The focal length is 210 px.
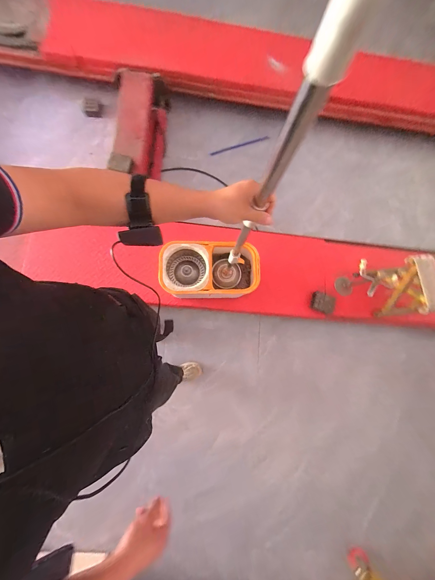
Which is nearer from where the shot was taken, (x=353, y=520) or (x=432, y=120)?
(x=353, y=520)

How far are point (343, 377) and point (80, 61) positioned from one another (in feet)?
7.628

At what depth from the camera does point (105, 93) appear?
4.439 feet

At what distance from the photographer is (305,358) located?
4.029 ft

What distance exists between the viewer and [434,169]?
156.1 centimetres

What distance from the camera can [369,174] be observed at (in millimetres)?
1543

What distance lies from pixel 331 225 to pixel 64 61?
1.878 metres

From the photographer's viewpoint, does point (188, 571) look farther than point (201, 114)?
No

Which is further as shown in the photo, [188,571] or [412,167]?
[412,167]

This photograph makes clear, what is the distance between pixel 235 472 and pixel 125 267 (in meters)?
1.317

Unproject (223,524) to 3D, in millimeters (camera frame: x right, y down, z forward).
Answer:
(32, 1275, 1160)

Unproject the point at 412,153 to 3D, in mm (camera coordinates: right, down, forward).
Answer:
(1450, -1017, 1583)

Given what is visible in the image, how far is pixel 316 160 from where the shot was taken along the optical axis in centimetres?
141.8

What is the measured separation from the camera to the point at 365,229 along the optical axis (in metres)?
1.457

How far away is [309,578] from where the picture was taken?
1111mm

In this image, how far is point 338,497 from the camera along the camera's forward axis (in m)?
1.190

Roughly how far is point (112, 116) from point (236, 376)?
5.943ft

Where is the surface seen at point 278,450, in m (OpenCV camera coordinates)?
(0.355, 0.935, 1.238)

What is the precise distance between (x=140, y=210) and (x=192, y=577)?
172.4 centimetres

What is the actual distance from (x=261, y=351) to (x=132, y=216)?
1.140m

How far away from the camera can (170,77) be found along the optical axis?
51.61 inches
